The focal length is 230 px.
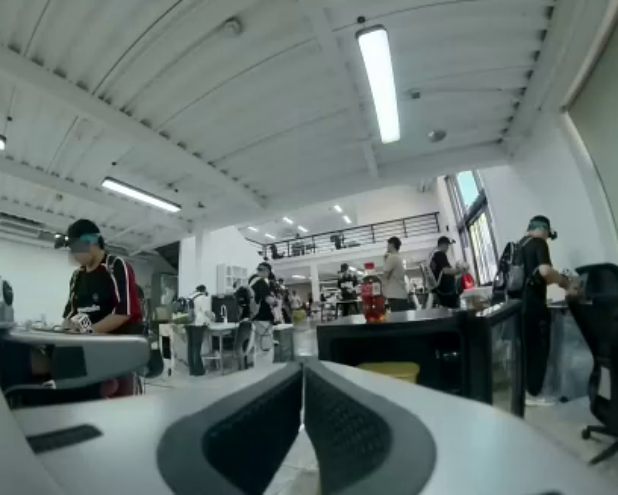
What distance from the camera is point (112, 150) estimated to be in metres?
2.022

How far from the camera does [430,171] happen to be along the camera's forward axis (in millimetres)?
2828

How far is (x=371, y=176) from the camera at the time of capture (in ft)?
9.675

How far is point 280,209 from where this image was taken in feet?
11.966

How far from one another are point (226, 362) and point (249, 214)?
8.165 feet

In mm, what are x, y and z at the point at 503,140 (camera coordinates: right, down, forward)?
(2642, -1451, 2399)

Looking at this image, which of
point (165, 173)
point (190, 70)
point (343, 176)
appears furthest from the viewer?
point (343, 176)

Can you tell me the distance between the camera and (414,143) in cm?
260.3

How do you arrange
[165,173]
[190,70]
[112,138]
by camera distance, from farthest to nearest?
[165,173] > [112,138] > [190,70]

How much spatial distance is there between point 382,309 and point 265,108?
2085mm

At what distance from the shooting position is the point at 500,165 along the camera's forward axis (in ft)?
8.662

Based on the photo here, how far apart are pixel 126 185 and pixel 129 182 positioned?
69.4 cm

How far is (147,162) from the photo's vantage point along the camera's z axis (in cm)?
238.7

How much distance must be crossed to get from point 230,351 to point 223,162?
9.226 ft

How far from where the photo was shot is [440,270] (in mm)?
2819

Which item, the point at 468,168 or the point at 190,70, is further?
the point at 468,168

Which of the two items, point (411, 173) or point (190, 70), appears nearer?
point (190, 70)

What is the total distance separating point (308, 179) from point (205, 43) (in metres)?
2.266

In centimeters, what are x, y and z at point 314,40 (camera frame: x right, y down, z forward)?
(4.8, -149.3, 131.2)

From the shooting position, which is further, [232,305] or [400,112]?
[232,305]

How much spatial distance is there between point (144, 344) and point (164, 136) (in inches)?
105.77

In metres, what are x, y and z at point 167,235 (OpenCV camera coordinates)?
(-2.832, -0.245, 4.126)

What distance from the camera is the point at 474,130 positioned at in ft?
7.599
